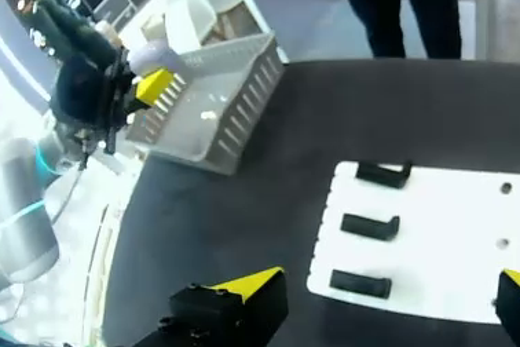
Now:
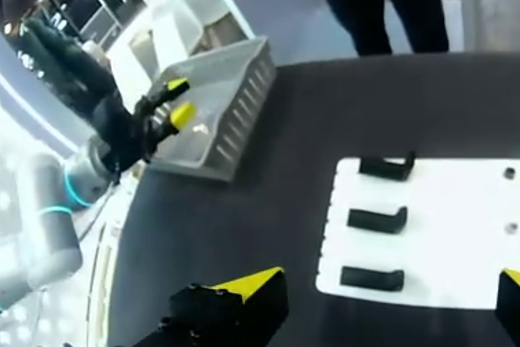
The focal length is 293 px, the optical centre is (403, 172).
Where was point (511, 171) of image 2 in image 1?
[507, 186]
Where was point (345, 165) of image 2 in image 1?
[343, 169]
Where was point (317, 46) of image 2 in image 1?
[329, 41]
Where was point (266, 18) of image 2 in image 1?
[280, 9]
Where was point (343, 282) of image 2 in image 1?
[332, 285]
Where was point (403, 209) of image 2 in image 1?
[396, 218]
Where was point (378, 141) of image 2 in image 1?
[378, 145]
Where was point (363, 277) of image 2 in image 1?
[352, 281]
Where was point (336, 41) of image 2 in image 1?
[350, 36]
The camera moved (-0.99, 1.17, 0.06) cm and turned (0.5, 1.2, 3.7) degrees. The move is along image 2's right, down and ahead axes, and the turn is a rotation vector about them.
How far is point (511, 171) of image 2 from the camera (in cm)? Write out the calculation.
Match in image 1: (507, 186)
Lens distortion: too large to triangulate
Depth ≈ 30.1 cm
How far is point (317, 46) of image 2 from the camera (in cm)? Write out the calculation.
Match in image 1: (329, 41)
Lens distortion: too large to triangulate
Depth ≈ 155.7 cm
